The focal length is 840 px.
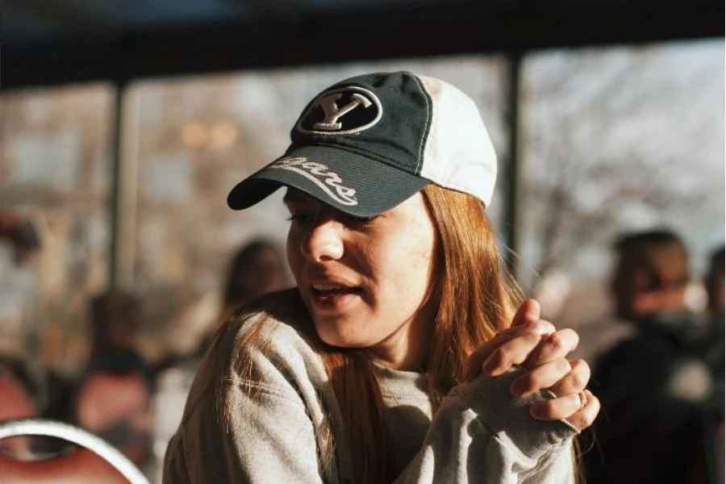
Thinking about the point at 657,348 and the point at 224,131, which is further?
the point at 224,131

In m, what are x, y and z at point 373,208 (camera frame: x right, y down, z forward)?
(0.01, -0.04, 1.10)

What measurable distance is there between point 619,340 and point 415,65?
1.59 metres

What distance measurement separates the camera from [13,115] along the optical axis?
5.55 m

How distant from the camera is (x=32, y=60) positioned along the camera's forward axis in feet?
15.7

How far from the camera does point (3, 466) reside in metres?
1.04

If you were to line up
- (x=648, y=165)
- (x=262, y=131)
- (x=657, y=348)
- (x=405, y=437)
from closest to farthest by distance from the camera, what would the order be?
1. (x=405, y=437)
2. (x=657, y=348)
3. (x=648, y=165)
4. (x=262, y=131)

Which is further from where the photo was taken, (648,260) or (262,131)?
(262,131)

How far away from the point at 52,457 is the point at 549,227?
363cm

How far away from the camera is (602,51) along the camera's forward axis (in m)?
3.70

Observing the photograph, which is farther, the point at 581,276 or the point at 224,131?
the point at 224,131

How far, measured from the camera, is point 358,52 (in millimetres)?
3938

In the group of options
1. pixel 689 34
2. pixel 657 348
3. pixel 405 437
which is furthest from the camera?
pixel 689 34

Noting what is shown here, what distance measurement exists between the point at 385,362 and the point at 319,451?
8.6 inches

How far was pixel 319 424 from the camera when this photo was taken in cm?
109

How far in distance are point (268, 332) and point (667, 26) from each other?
2917 mm

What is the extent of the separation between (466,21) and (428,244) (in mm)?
2763

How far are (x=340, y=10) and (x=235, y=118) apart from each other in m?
1.62

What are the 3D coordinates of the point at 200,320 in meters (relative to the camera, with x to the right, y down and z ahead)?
(-1.01, 0.49, 5.25)

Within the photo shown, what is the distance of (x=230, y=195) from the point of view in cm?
121

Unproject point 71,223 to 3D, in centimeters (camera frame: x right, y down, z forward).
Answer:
(-191, -12, 553)

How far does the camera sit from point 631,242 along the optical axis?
10.7 ft

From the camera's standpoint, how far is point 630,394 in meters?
2.83
